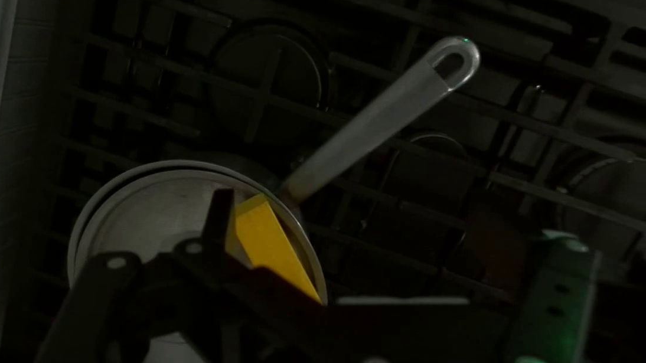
In real life, the saucepan handle seen at (380, 121) is about 5.8 in long.
The range from the camera to the saucepan handle seen at (380, 121) is 10.5 in.
The saucepan handle seen at (380, 121) measures 1.0 in across.
